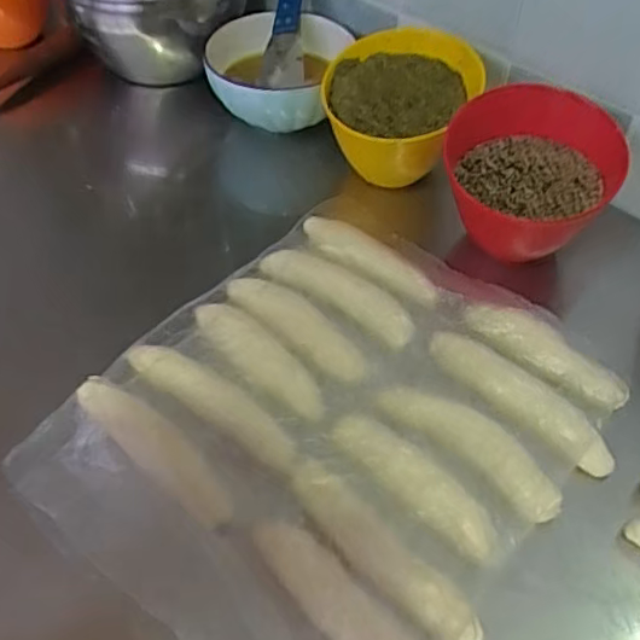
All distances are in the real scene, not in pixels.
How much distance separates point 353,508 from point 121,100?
638mm

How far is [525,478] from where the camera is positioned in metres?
0.506

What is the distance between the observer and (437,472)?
506 millimetres

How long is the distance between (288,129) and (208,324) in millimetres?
319

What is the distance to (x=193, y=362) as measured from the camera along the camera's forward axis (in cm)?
57.2

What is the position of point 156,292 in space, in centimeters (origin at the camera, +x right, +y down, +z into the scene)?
(-25.8, -4.3, 107.0)

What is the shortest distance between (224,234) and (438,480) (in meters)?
0.586

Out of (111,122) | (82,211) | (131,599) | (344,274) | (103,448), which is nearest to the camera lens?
(131,599)

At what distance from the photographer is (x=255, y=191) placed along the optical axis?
908 millimetres

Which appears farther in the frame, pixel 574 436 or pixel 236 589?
pixel 574 436

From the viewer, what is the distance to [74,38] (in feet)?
2.708

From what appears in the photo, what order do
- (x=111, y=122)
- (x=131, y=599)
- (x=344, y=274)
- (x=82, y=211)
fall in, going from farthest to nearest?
(x=82, y=211) > (x=111, y=122) > (x=344, y=274) > (x=131, y=599)

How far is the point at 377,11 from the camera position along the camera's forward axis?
830mm

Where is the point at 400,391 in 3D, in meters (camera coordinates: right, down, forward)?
(0.066, 0.059, 0.561)

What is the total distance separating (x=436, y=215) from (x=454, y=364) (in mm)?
245

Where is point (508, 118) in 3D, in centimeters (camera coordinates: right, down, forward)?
(18.6, -19.8, 66.8)

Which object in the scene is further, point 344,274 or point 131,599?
point 344,274

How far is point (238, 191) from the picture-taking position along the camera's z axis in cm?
91.6

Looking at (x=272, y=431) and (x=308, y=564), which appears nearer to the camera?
(x=308, y=564)

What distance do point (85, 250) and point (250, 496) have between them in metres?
0.658

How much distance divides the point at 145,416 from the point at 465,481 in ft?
0.836

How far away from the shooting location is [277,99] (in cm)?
75.1

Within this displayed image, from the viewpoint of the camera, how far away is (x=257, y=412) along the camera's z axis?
541 mm
